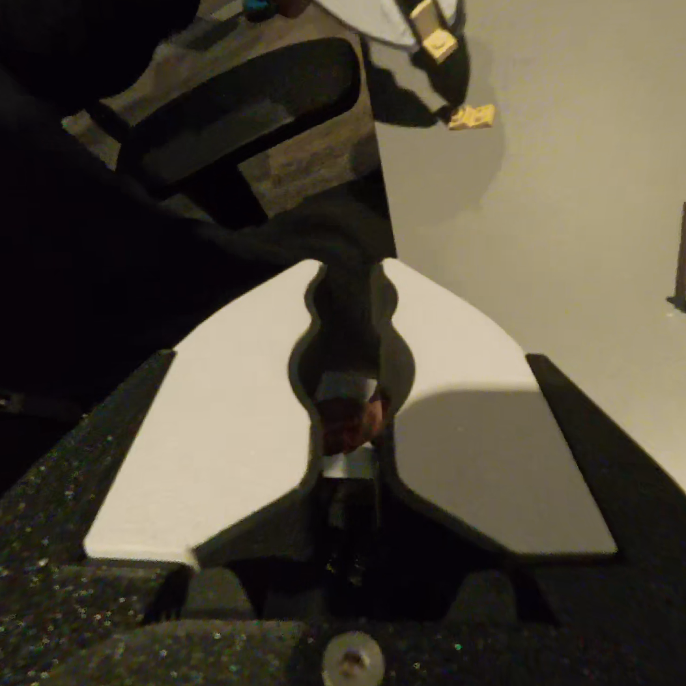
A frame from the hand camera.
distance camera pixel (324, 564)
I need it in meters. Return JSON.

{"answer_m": 0.171}

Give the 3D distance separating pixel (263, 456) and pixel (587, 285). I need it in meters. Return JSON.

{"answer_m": 0.124}

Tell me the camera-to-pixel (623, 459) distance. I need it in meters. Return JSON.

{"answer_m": 0.076}

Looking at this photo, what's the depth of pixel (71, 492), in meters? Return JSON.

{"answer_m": 0.072}

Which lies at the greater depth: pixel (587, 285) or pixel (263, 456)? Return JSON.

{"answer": "pixel (587, 285)"}

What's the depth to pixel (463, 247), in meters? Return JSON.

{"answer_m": 0.182}

